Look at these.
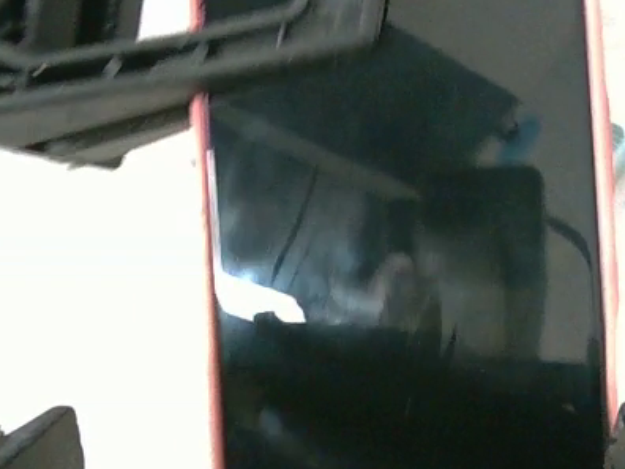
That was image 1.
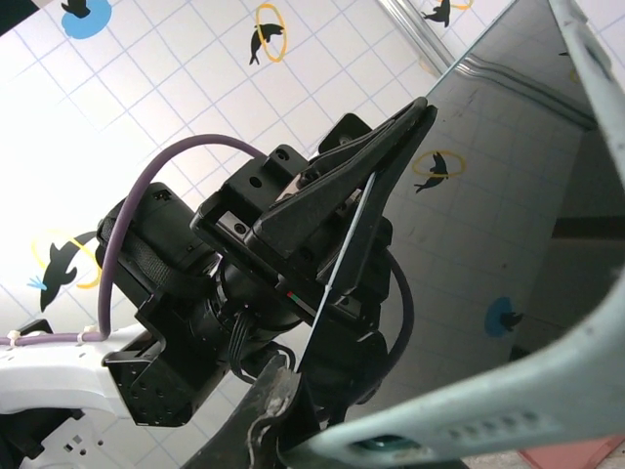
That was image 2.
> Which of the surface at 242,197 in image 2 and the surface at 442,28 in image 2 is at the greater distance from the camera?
The surface at 442,28 in image 2 lies farther out.
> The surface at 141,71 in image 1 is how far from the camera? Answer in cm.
Somewhere near 10.7 cm.
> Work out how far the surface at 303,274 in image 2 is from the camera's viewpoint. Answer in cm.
I'd say 16.3 cm.
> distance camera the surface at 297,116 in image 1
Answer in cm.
11.0 cm or so.
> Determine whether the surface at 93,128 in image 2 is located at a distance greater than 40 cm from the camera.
yep
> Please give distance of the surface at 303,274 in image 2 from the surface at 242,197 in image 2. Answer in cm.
Around 4.8 cm, point to point.
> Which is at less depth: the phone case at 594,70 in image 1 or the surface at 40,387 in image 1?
The phone case at 594,70 in image 1, by the look of it.
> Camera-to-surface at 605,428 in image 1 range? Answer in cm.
Roughly 9.8 cm from the viewpoint.
